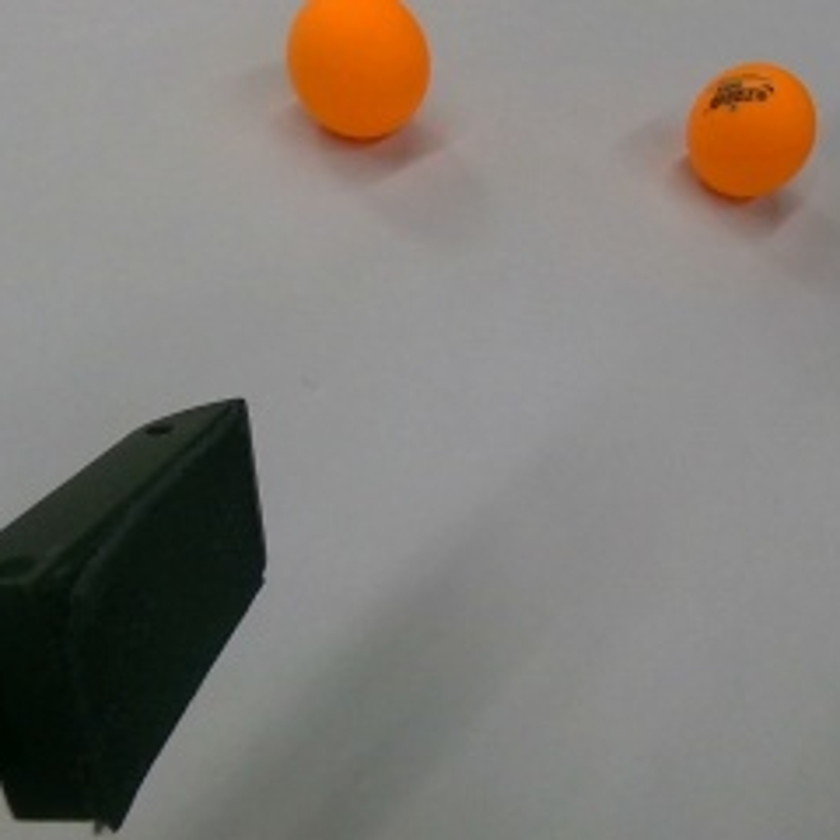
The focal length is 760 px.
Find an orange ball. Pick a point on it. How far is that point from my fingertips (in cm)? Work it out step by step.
Where the fingertips would meet: at (603, 433), depth ~ 11.2 cm
Orange ball: at (358, 43), depth ~ 20.2 cm
Forward = object depth - fingertip depth = 20.2 - 11.2 = 9.0 cm
Right of the fingertips ~ -5.7 cm
Down from the fingertips ~ -10.3 cm
Straight-line distance = sqrt(forward**2 + right**2 + down**2) = sqrt(9.0**2 + (-5.7)**2 + (-10.3)**2) = 14.8 cm
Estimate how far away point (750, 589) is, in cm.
17.2
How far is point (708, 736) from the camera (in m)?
0.151
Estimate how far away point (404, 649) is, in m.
0.147
